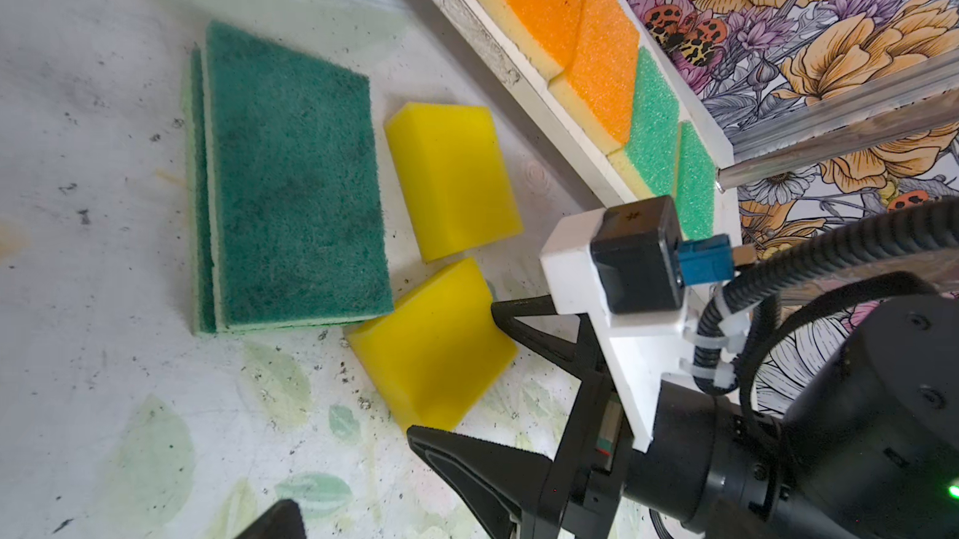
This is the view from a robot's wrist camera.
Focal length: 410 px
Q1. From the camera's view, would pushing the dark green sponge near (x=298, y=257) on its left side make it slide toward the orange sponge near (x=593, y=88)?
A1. yes

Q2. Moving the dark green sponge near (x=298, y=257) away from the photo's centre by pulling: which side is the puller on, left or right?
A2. left

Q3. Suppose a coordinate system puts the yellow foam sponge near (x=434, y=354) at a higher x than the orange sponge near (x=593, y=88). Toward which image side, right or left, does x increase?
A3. left

